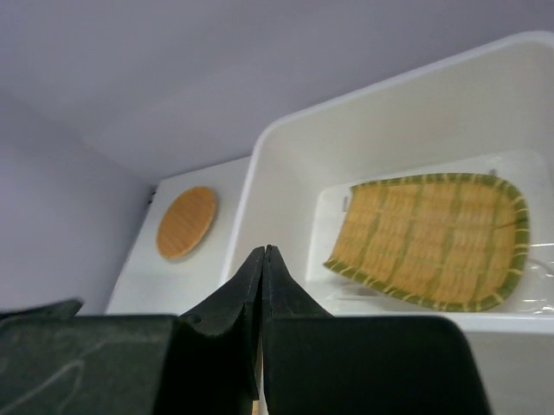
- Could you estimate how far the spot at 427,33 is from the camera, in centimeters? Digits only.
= 45.6
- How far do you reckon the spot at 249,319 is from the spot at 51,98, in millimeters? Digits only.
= 894
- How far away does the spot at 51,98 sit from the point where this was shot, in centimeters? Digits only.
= 76.0
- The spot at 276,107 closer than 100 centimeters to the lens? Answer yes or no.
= yes
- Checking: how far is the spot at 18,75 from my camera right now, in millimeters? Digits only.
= 715
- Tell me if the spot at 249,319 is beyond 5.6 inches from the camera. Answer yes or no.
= no
